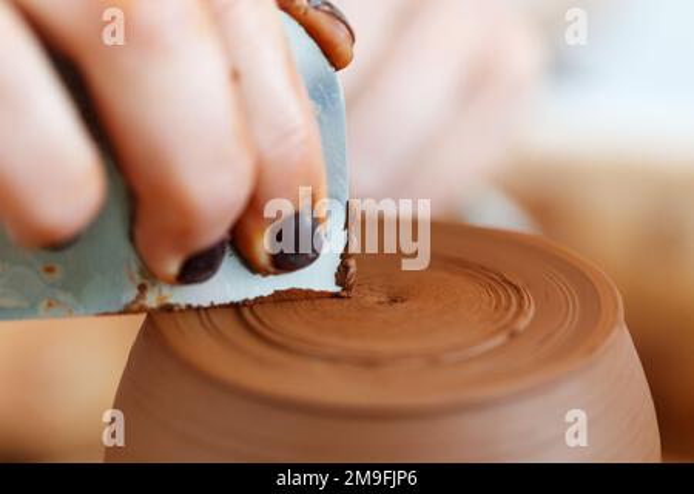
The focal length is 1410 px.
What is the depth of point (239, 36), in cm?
25.3
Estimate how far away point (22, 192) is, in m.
0.250
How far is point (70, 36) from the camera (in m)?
0.248
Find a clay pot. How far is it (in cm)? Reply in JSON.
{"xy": [403, 365], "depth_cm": 24.4}
